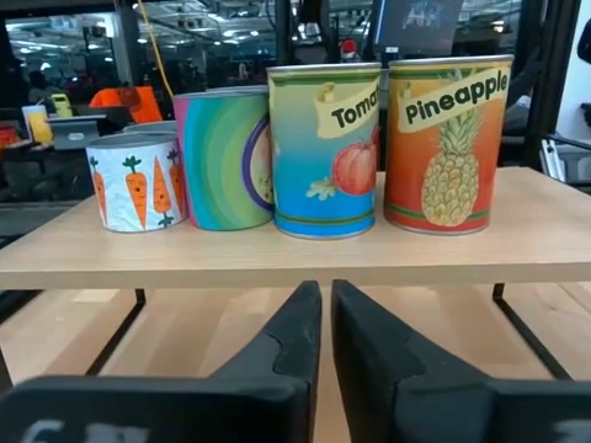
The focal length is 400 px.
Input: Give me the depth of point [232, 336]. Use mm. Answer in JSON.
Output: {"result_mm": 394}
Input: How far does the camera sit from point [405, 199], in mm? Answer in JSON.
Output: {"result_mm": 246}
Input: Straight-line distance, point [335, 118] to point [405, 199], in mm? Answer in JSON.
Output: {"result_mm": 68}
